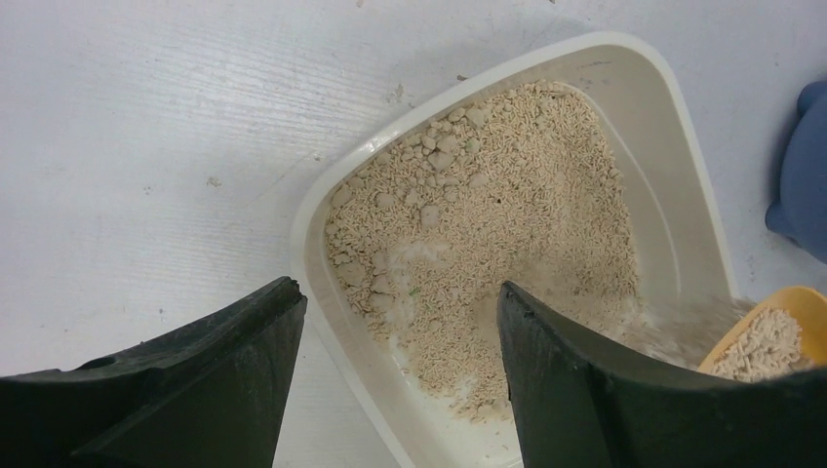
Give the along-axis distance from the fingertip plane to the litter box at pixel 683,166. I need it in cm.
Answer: The approach depth from the fingertips to the litter box at pixel 683,166 is about 14.8cm.
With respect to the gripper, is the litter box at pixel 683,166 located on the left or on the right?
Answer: For alignment with the litter box at pixel 683,166, the direction of travel is right.
